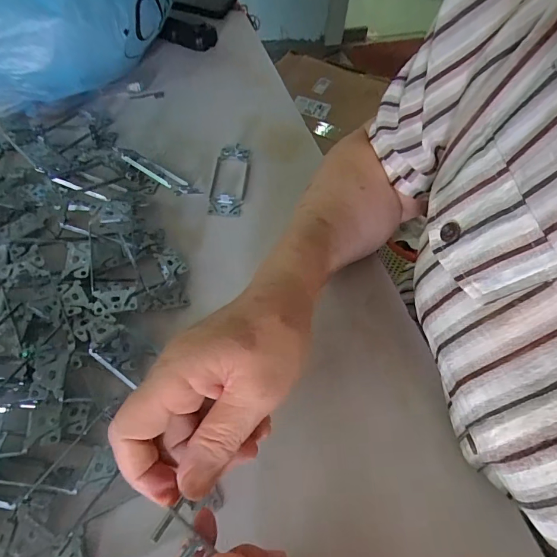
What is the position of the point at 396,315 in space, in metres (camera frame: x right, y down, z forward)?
(0.107, 0.033, 0.361)

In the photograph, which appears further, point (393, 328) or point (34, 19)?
point (34, 19)

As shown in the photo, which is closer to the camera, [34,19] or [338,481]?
[338,481]

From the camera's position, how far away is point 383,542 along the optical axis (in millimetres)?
264

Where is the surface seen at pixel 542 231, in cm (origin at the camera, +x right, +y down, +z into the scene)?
(13.9, -2.5, 20.8)

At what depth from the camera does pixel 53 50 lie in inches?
16.66

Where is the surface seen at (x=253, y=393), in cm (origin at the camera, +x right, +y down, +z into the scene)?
(-1.3, 6.1, 21.0)

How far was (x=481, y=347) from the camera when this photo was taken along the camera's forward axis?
0.755ft

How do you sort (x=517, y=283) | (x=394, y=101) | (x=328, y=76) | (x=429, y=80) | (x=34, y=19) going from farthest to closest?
1. (x=328, y=76)
2. (x=34, y=19)
3. (x=394, y=101)
4. (x=429, y=80)
5. (x=517, y=283)

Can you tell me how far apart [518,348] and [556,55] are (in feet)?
0.509

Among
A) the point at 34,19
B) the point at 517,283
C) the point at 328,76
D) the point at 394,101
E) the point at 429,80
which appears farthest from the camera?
the point at 328,76

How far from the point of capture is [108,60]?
468 mm

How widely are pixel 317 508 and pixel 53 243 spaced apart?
11.88 inches

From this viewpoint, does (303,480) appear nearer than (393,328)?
Yes

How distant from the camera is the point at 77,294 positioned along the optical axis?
325 mm

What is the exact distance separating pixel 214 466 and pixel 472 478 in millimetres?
196

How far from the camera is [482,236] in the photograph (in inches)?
9.00

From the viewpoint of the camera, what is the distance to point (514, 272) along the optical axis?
218 mm

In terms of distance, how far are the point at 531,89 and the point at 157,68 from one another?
47.1 centimetres

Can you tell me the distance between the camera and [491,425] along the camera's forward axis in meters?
0.221

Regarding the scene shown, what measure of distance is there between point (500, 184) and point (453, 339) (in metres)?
0.095

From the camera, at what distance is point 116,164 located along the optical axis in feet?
1.385

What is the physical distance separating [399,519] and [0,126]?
1.746ft
